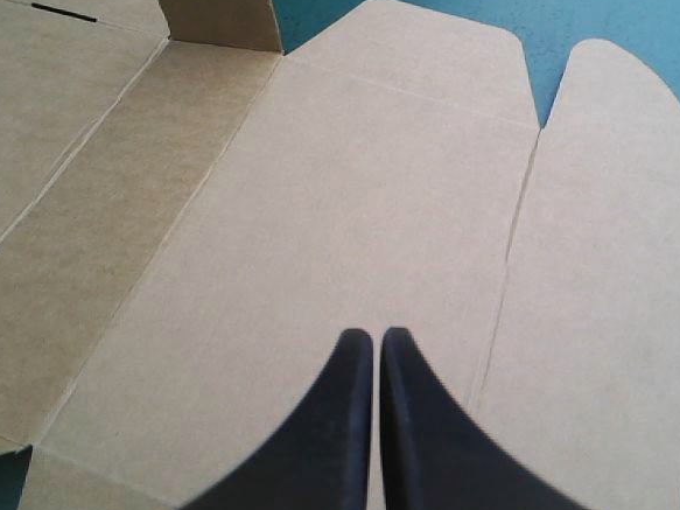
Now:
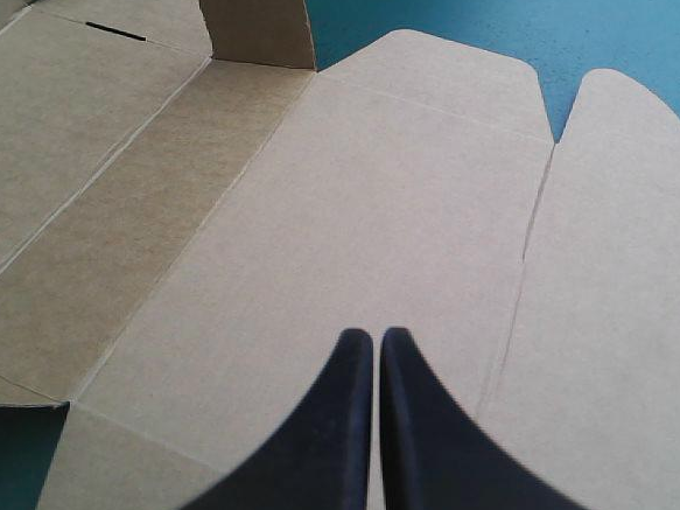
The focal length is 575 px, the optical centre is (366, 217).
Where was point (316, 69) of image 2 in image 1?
[283, 51]
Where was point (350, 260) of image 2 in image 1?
[323, 272]
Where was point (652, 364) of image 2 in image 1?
[639, 375]
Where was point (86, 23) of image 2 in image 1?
[32, 5]
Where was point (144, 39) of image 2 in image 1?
[95, 20]
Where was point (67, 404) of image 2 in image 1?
[29, 447]
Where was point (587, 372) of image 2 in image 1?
[571, 387]
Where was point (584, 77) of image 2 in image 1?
[573, 50]
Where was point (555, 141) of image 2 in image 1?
[541, 126]
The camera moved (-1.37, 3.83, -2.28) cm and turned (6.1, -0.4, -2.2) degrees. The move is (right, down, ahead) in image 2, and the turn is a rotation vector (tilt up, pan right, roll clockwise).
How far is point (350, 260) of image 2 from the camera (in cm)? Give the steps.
Match in image 1: (323, 272)
Lens distortion: small
Without the rotation = (323, 272) rotated by (-6.1, 0.4, 2.2) degrees = (323, 333)
Shift in y = 333 - 260 = 73 px
Pixels from centre = 333 - 217 = 116 px
Depth = (focal length * move down - pixels from centre * move ahead) / shift = (575 * 3.83 - 116 * (-2.28)) / 73 = (2202.25 - (-264.48)) / 73 = 2466.73 / 73 = 33.8 cm
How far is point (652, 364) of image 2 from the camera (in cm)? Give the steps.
Match in image 1: (639, 375)
Lens distortion: small
Without the rotation = (639, 375) rotated by (-6.1, 0.4, 2.2) degrees = (646, 455)
Shift in y = 455 - 364 = 91 px
Pixels from centre = 455 - 217 = 238 px
Depth = (focal length * move down - pixels from centre * move ahead) / shift = (575 * 3.83 - 238 * (-2.28)) / 91 = (2202.25 - (-542.64)) / 91 = 2744.89 / 91 = 30.2 cm
